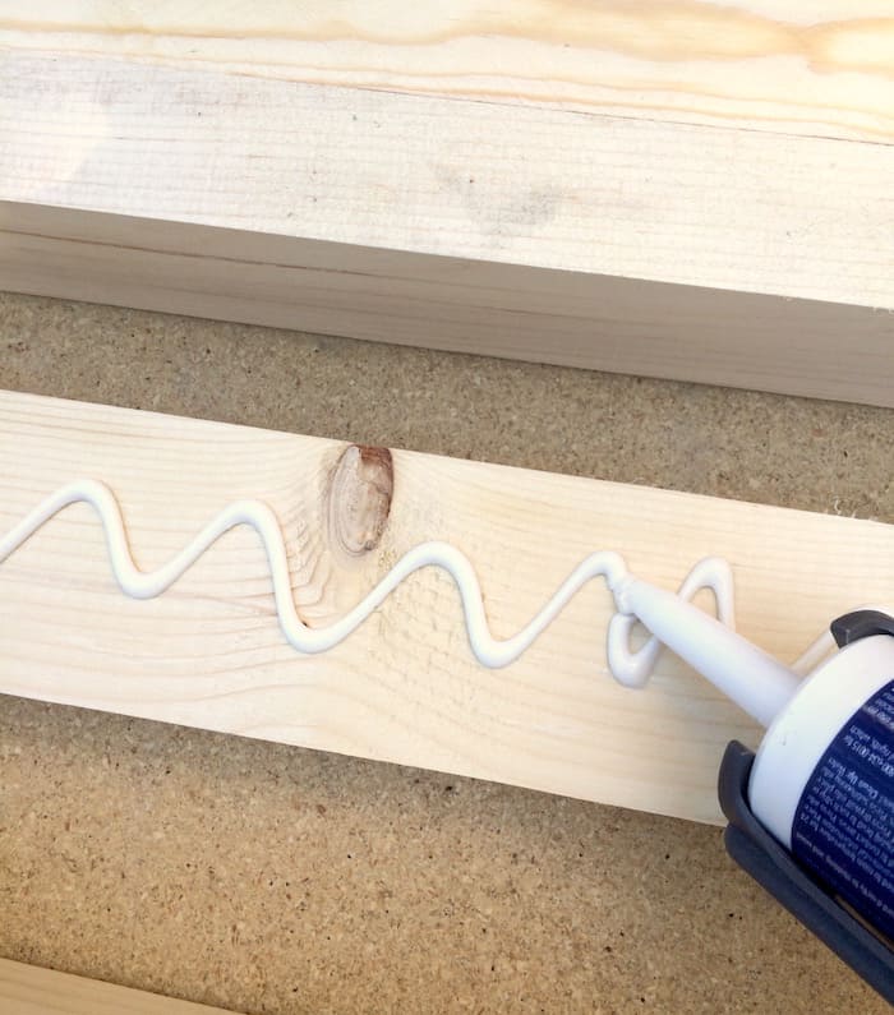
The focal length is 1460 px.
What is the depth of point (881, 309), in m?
0.401
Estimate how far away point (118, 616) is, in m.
0.422
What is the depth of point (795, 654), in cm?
40.5
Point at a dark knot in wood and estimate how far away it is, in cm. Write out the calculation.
Location: (360, 498)
Edge pixels: (351, 556), (368, 446)
Apparent size = sqrt((368 - 351)^2 + (556 - 446)^2) = 111 px
Physical size ≈ 3.2 cm
Distance = focal length * physical size / apparent size = 1460 * 3.2 / 111 = 42.1 cm
